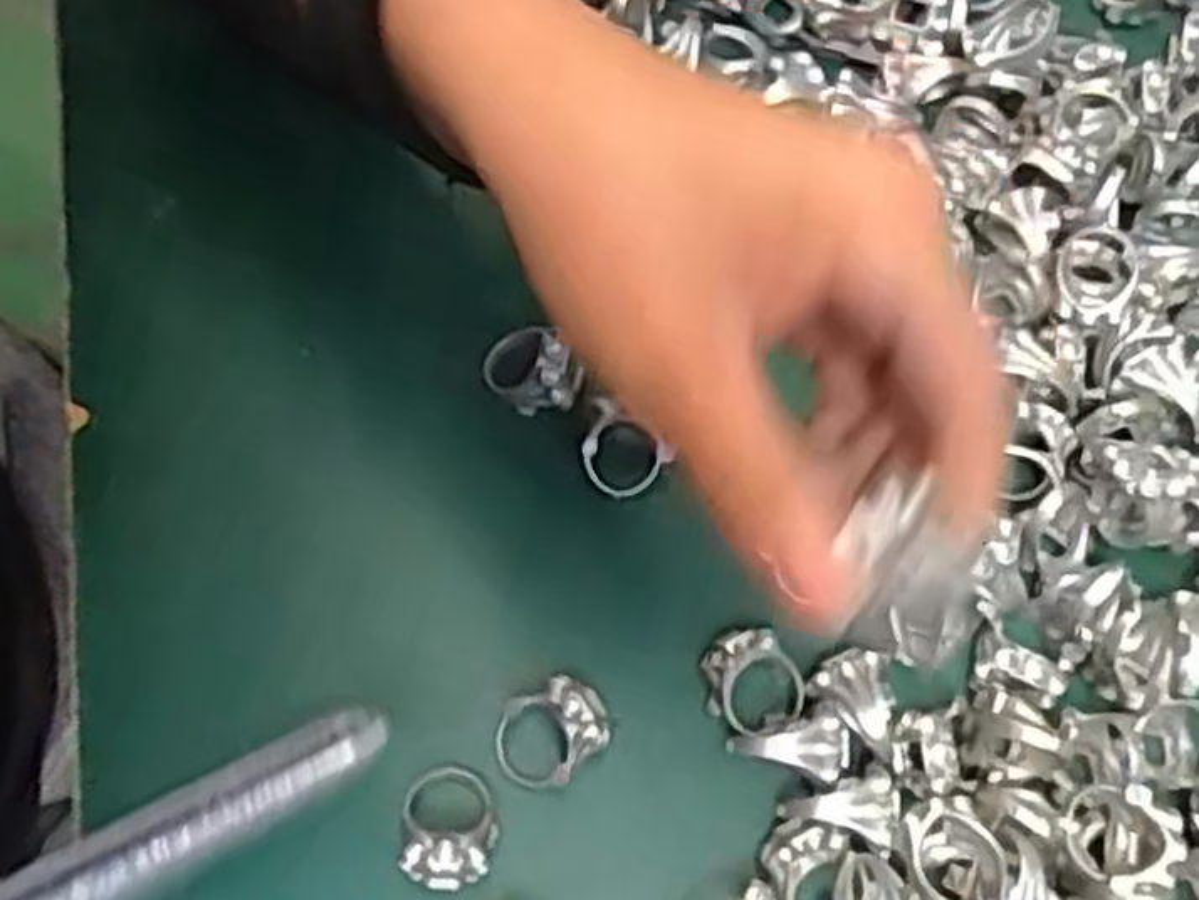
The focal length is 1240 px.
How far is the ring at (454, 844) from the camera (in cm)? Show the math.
Edge pixels: (448, 764), (448, 892)
True span ≈ 2.9 cm
Span in the image = 892 − 764 = 128 px
Distance = focal length × true span ÷ span in the image = 1240 × 2.9 ÷ 128 = 28.1 cm
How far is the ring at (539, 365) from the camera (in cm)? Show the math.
Edge pixels: (481, 373), (584, 373)
True span ≈ 2.7 cm
Span in the image = 584 − 481 = 103 px
Distance = focal length × true span ÷ span in the image = 1240 × 2.7 ÷ 103 = 32.5 cm
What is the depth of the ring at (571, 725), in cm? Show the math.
Edge pixels: (494, 732), (611, 732)
True span ≈ 2.7 cm
Span in the image = 611 − 494 = 117 px
Distance = focal length × true span ÷ span in the image = 1240 × 2.7 ÷ 117 = 28.6 cm
